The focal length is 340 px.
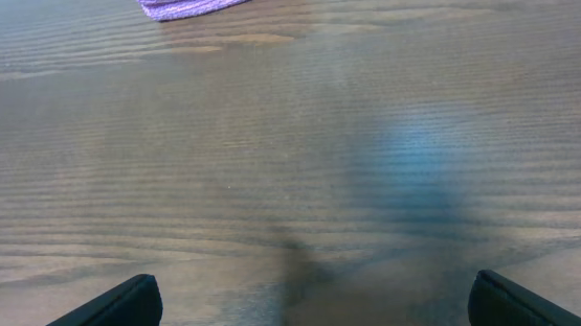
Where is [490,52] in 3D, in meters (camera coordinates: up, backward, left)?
(0.078, -0.233, -0.142)

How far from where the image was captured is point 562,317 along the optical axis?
0.062 m

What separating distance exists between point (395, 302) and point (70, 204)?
21.9 centimetres

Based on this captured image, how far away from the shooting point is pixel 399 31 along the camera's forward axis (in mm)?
262

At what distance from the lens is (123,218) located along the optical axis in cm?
22.3

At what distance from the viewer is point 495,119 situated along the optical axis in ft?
0.673

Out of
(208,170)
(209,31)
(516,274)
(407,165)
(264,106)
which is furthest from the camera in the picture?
(209,31)

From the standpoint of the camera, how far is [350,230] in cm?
18.8

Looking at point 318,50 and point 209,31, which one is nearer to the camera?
point 318,50

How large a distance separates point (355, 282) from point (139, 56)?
0.265 metres

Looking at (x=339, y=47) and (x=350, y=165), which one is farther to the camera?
(x=339, y=47)

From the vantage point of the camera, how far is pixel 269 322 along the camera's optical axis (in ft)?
0.562

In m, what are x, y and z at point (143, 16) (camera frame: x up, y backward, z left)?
(0.144, -0.341, 0.143)

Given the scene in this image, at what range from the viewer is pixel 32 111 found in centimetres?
29.8

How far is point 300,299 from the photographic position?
174 mm

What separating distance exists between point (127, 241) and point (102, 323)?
154 millimetres

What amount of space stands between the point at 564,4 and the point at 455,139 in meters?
0.151

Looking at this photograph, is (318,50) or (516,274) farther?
(318,50)

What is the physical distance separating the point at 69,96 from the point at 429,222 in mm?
303

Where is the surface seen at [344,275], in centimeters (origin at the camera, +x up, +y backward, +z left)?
(-5.9, -17.6, -2.9)

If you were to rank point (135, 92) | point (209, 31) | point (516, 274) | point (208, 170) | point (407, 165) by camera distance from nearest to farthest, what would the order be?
point (516, 274), point (407, 165), point (208, 170), point (135, 92), point (209, 31)

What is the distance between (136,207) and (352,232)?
0.459 feet

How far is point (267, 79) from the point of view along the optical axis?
0.263m
